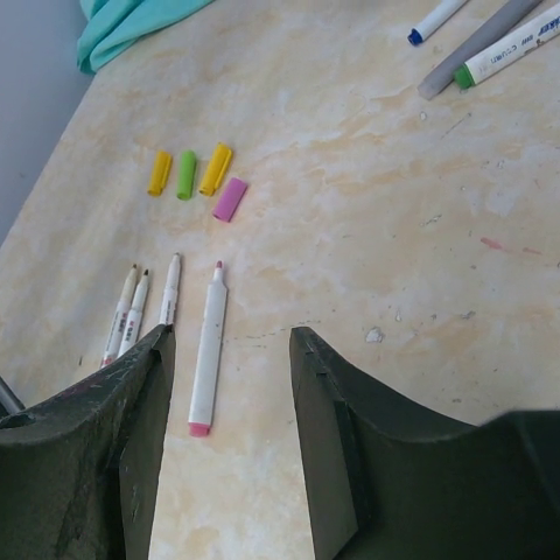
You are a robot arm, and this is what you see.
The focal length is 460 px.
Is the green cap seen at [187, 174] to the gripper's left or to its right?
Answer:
left
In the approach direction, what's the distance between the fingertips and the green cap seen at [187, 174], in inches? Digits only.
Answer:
8.7
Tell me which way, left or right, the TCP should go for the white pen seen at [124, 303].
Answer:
left
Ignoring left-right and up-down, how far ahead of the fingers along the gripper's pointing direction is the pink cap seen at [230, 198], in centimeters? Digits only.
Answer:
17.0
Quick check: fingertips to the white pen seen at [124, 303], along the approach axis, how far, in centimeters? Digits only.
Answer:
13.2
